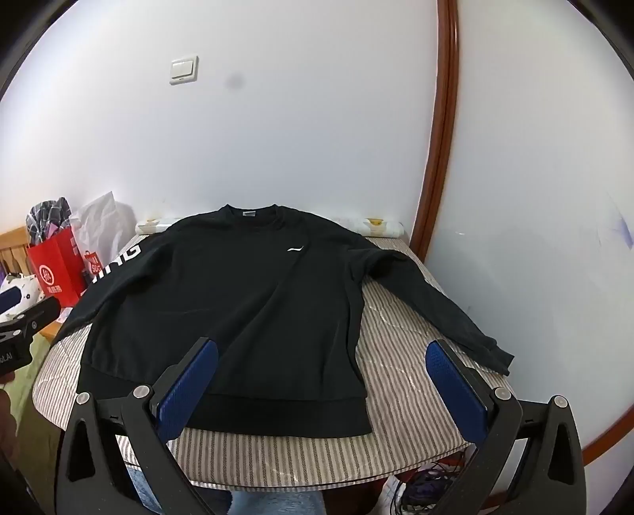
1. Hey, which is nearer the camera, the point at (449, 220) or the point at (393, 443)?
Out of the point at (449, 220) and the point at (393, 443), closest to the camera is the point at (393, 443).
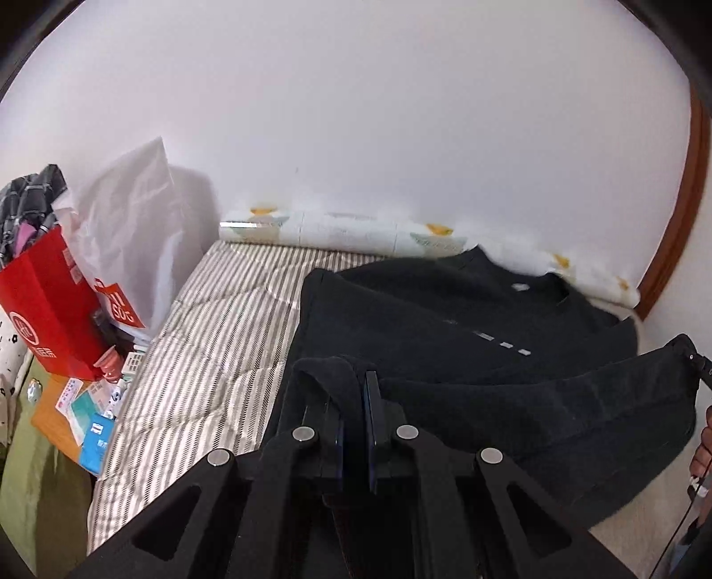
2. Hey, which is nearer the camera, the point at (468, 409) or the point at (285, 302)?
Out of the point at (468, 409) and the point at (285, 302), closest to the camera is the point at (468, 409).
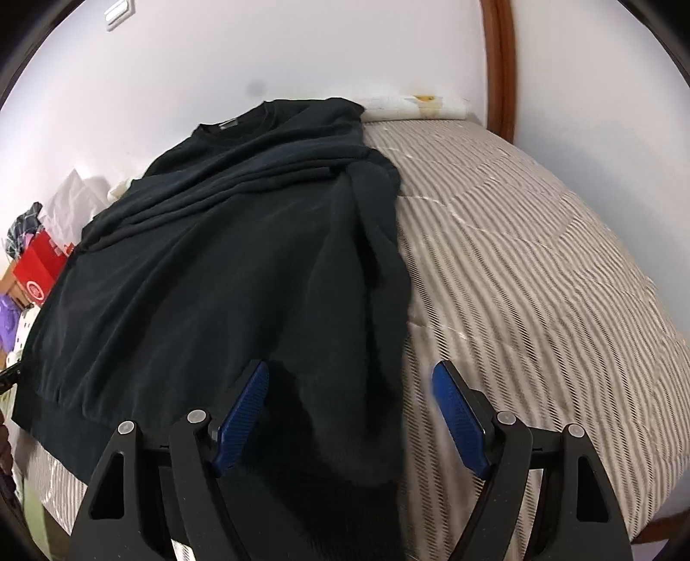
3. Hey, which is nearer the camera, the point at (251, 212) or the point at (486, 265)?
Out of the point at (251, 212) and the point at (486, 265), closest to the camera is the point at (486, 265).
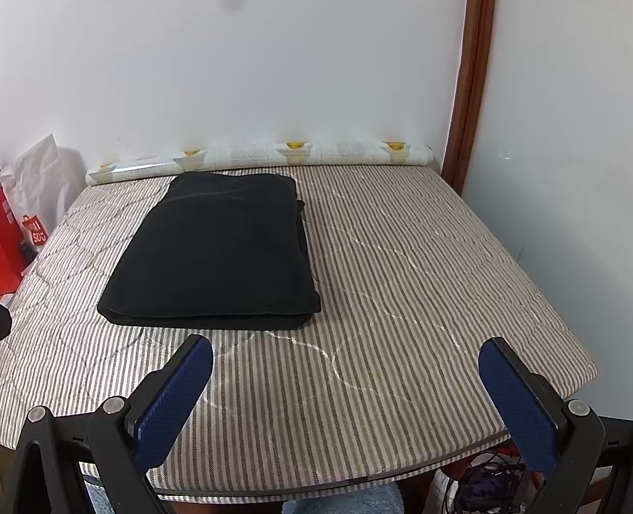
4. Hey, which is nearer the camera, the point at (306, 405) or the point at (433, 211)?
Out of the point at (306, 405) and the point at (433, 211), closest to the camera is the point at (306, 405).
